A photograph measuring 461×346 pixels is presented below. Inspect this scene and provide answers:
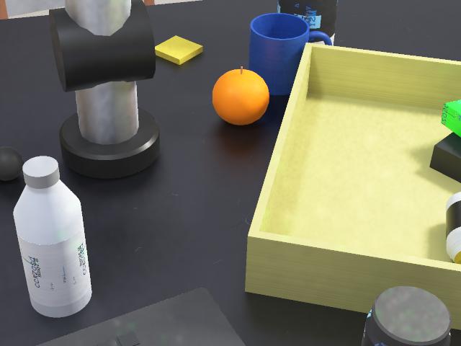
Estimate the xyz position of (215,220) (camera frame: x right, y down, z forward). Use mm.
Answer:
(-16, 53, 840)

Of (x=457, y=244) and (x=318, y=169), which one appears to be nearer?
(x=457, y=244)

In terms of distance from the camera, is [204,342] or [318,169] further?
[318,169]

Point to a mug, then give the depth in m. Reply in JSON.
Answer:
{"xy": [279, 52], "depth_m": 1.013}

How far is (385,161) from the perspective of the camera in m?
0.930

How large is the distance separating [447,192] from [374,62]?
0.716 ft

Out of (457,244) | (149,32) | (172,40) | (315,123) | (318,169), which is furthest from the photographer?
(172,40)

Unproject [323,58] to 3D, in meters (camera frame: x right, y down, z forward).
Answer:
(0.126, -0.155, 1.018)

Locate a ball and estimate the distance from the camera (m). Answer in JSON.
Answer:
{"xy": [10, 163], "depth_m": 0.863}

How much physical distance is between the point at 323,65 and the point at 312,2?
0.324ft

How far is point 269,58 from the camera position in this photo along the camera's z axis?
3.347ft

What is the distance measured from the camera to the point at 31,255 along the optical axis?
676mm

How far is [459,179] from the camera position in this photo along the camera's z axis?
89.7 cm

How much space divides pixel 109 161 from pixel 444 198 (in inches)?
15.45

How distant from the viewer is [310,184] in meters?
0.890

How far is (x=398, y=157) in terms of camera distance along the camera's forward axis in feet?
3.074

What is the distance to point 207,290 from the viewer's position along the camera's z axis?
2.422 ft

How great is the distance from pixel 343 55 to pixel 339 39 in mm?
191

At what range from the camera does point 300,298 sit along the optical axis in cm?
74.3
